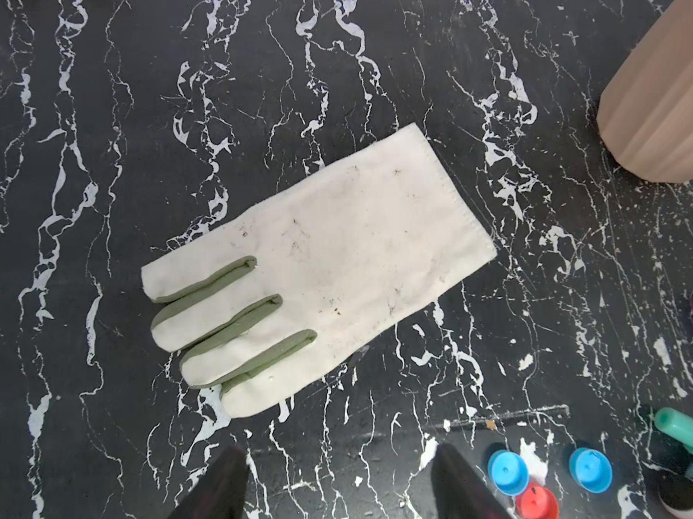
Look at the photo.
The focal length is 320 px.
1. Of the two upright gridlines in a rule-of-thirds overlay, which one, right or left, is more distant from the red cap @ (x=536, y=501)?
left
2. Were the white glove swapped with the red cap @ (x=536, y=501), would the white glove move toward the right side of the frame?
yes
